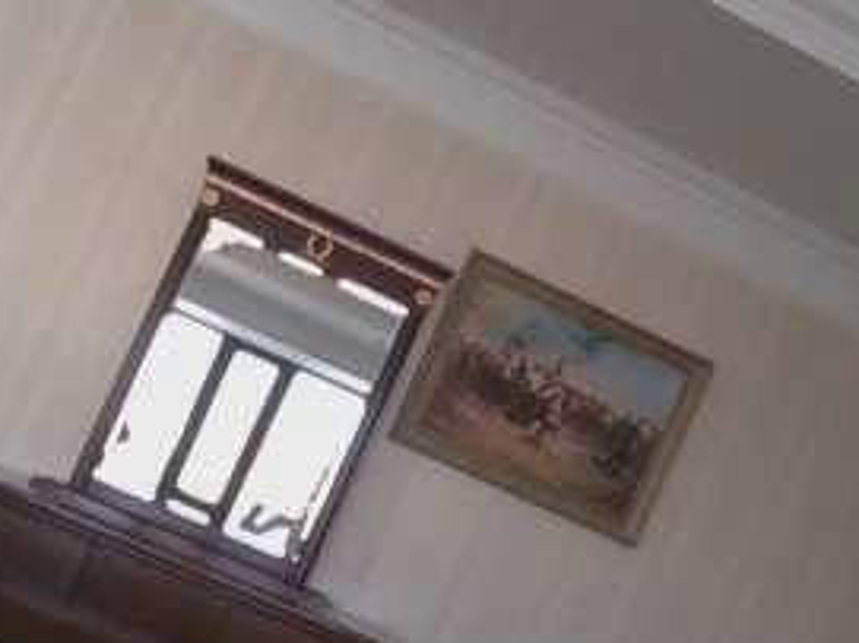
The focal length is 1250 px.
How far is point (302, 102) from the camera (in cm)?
355.0
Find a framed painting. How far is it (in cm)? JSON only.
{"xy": [553, 400], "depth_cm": 368.4}
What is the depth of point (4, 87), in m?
3.40
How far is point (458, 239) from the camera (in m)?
3.64
